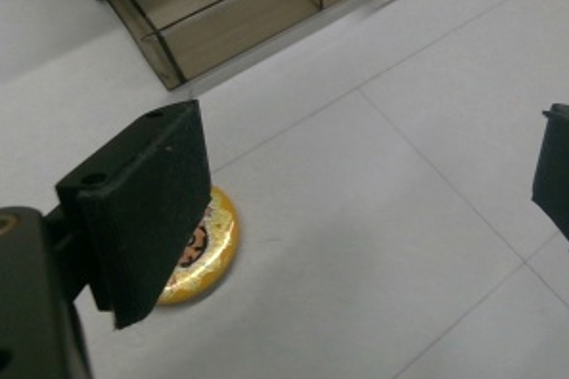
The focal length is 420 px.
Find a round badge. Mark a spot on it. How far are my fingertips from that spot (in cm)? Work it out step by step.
Where the fingertips would meet: at (363, 146), depth ≈ 10.8 cm
Round badge: at (205, 261), depth ≈ 13.4 cm
Ahead = object depth - fingertip depth = 13.4 - 10.8 = 2.6 cm
Right of the fingertips ≈ -5.0 cm
Down from the fingertips ≈ 3.6 cm
Distance = sqrt(ahead^2 + right^2 + down^2) = sqrt(2.6^2 + (-5.0)^2 + 3.6^2) = 6.7 cm
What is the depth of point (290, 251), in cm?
14.1
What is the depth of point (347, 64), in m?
0.182
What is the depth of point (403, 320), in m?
0.131
